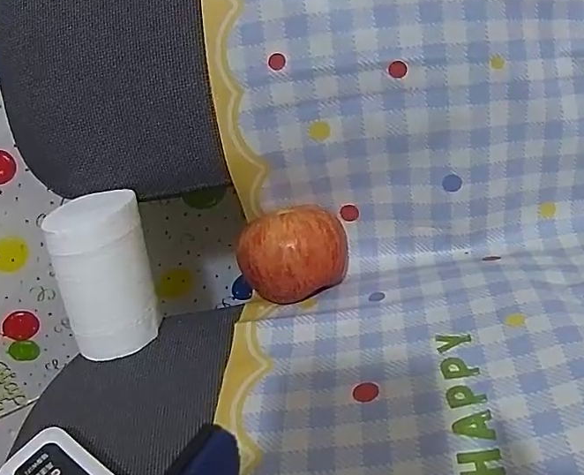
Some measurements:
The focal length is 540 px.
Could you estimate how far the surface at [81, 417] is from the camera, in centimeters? The surface at [81, 417] sits about 33.9 cm away.
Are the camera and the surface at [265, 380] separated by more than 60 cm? Nope.
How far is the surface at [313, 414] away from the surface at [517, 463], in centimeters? About 12.2 cm apart.
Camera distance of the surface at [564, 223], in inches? That's 16.6 in.
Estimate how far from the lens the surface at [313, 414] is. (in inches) Close to 12.2 in.
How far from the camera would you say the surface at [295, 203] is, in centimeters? Around 43.2 cm.
